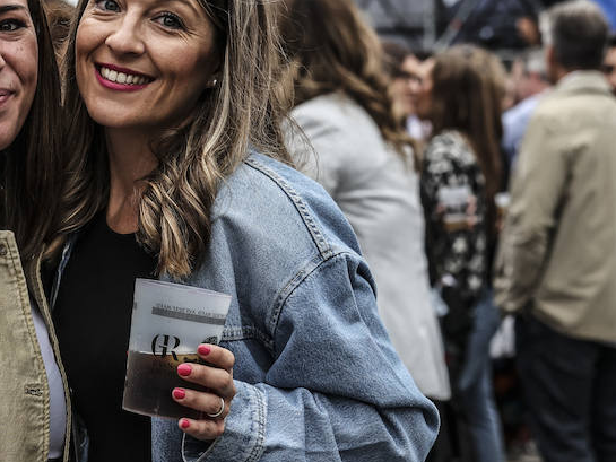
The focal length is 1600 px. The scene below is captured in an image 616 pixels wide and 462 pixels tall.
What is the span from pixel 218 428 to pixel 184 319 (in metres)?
0.19

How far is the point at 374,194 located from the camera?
4.98 m

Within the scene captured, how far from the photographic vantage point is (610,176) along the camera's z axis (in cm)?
599

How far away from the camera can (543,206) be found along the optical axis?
5.99 meters

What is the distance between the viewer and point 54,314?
2.50 m

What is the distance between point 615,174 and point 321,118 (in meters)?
1.59

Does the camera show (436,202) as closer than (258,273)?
No

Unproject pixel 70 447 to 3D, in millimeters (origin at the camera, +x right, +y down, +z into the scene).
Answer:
(-361, 330, 2433)

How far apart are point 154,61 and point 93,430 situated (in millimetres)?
574

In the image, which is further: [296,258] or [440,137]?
[440,137]

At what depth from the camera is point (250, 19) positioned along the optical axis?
8.13 ft

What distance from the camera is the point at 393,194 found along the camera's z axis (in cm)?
503

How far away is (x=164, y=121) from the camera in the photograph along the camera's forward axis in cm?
252

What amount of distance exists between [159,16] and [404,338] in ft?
8.96

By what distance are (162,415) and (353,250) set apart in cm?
45

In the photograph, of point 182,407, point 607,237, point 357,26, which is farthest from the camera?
point 607,237

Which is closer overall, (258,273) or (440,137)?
(258,273)

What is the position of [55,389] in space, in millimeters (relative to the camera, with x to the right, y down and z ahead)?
(-376, 236, 2381)

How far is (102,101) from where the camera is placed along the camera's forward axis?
8.05 feet

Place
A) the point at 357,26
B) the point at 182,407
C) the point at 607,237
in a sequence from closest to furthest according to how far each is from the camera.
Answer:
the point at 182,407 < the point at 357,26 < the point at 607,237

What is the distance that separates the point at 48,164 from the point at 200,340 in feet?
1.88

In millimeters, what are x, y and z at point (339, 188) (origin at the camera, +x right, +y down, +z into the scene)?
(97, -132, 4918)

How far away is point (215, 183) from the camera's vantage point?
7.78 ft
